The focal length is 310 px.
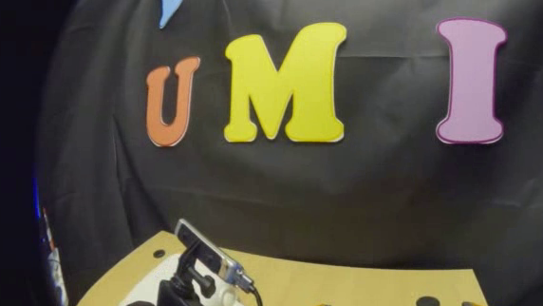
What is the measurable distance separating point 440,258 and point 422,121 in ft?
1.416

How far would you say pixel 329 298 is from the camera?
0.625 m

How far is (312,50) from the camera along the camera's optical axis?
0.726 m

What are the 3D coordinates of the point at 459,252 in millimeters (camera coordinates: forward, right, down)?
(629, 481, 306)

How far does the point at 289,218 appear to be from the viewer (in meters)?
0.826

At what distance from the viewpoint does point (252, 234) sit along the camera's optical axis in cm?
91.2

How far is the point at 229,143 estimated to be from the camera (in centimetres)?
90.5

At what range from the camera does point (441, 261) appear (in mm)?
655

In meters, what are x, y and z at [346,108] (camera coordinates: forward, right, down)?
(0.701, 0.177, -0.123)

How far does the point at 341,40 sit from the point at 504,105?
0.446m

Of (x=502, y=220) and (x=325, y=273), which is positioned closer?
(x=502, y=220)

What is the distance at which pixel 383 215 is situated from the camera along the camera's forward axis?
70.1 cm

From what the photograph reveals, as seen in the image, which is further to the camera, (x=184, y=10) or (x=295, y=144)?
(x=184, y=10)

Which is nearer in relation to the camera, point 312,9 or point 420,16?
point 420,16

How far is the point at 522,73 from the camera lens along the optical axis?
0.498 m

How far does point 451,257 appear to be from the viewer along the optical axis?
0.641 meters

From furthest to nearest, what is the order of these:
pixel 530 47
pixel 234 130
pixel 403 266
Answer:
pixel 234 130, pixel 403 266, pixel 530 47

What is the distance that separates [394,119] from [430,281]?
1.584 feet

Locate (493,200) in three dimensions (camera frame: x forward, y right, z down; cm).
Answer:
(57.4, 53.9, 13.2)

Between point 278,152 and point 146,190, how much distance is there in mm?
708

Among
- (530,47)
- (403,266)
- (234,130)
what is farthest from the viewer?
(234,130)

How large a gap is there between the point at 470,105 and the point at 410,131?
0.526 feet

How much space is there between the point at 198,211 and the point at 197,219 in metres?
0.036
